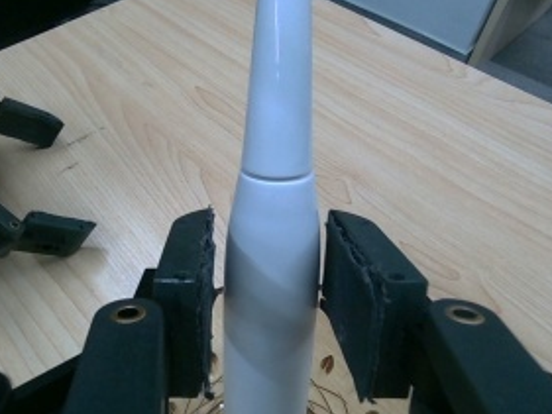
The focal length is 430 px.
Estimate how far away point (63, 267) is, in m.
0.240
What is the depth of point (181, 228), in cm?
9.8
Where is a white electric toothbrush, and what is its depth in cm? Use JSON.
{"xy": [272, 248], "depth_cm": 8.9}
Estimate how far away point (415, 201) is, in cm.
26.5
